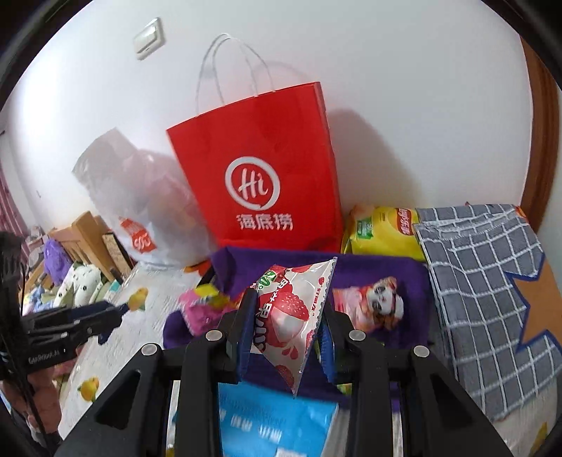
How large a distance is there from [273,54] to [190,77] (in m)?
0.170

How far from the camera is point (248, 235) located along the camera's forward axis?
0.362m

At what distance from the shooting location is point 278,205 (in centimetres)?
30.4

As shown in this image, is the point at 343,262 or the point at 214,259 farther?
the point at 214,259

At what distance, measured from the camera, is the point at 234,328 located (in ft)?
0.273

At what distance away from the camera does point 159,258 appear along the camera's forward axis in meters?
0.403

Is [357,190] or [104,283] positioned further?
[104,283]

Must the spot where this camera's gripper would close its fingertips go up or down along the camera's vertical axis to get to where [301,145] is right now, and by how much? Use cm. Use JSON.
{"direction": "up", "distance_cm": 14.6}

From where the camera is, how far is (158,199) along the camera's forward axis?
336 millimetres

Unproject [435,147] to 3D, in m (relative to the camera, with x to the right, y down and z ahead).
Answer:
(0.265, -0.162, 0.289)

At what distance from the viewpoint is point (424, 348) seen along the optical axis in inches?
2.51

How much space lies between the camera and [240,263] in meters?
0.384

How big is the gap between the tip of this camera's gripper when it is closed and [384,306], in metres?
0.142

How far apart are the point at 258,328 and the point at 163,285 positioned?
0.384 meters

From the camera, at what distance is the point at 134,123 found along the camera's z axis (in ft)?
1.258

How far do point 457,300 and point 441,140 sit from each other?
27.1 cm

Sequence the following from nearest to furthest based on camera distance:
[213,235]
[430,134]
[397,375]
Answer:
1. [397,375]
2. [430,134]
3. [213,235]

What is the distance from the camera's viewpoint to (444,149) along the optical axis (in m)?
0.284

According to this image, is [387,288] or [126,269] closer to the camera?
[387,288]

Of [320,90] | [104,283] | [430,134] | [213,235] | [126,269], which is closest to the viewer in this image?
[320,90]

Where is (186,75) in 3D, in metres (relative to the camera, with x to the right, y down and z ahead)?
(-0.194, -0.321, 0.300)

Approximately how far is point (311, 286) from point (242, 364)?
0.161ft

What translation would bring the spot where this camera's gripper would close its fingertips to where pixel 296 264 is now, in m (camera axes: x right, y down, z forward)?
(0.017, 0.004, 0.215)

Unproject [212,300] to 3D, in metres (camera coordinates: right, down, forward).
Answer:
(-0.089, 0.074, 0.247)

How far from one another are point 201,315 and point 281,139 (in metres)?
0.237

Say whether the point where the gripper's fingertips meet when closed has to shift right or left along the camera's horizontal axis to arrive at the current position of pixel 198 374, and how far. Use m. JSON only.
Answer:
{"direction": "left", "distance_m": 0.029}

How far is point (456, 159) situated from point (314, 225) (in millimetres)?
302
